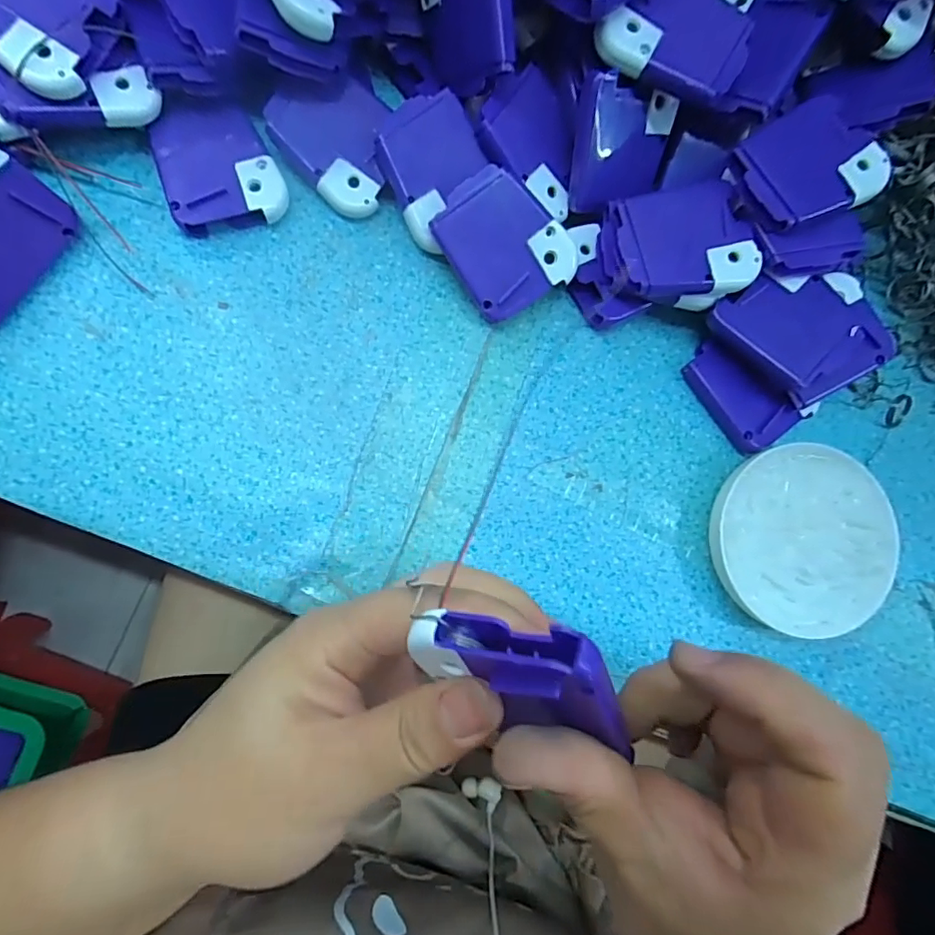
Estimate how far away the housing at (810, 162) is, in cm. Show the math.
Edge pixels: (749, 207), (871, 136)
Actual span ≈ 6.4 cm
Apparent span = √((871 − 749)² + (207 − 136)²) = 141 px
Focal length ≈ 540 px
Distance from the camera = focal length × actual span / apparent span = 540 × 6.4 / 141 = 24.5 cm
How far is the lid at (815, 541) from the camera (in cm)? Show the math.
Edge pixels: (803, 442), (803, 640)
Actual span ≈ 9.7 cm
Apparent span = 640 − 442 = 198 px
Distance from the camera = focal length × actual span / apparent span = 540 × 9.7 / 198 = 26.5 cm
